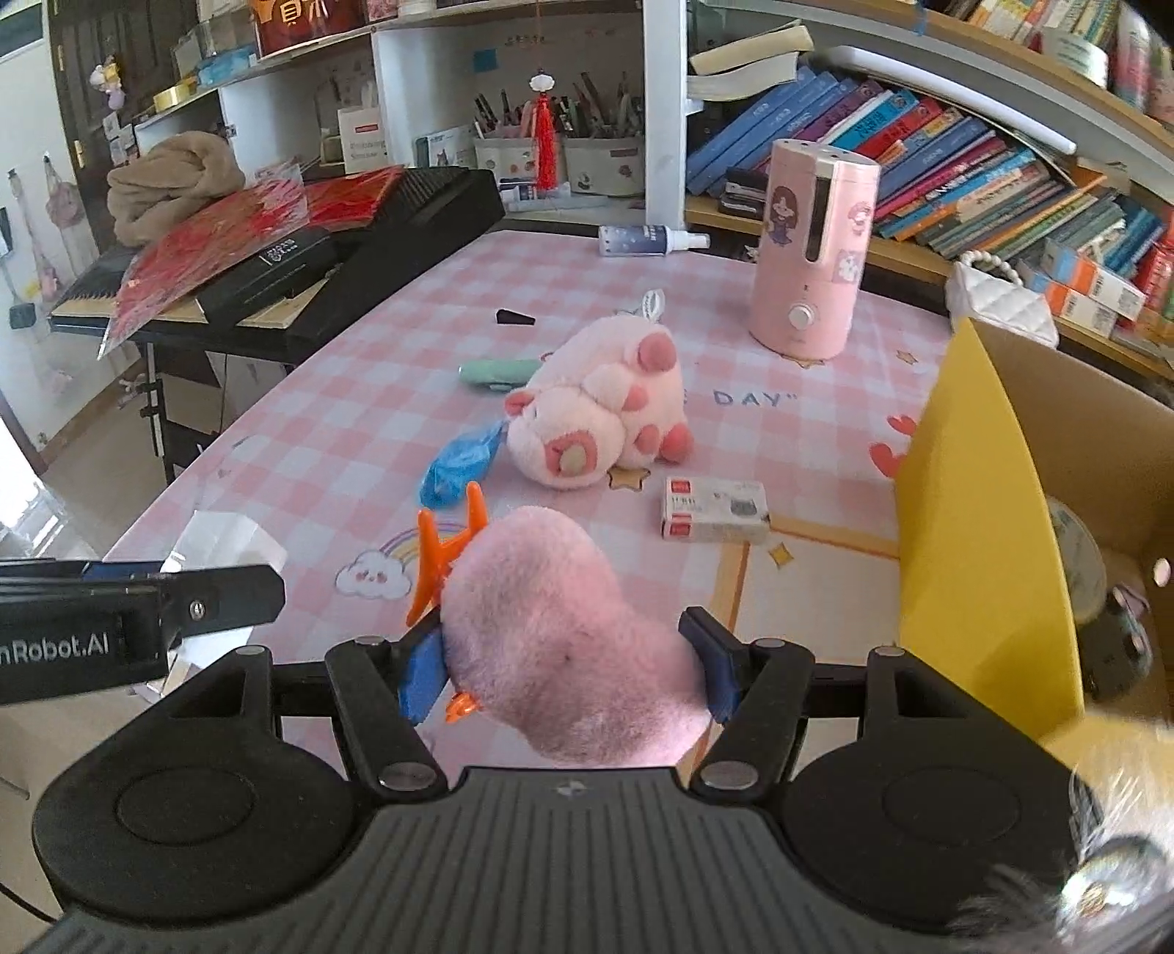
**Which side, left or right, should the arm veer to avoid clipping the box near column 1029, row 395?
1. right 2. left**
2

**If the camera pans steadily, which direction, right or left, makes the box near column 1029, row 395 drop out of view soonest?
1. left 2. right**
1

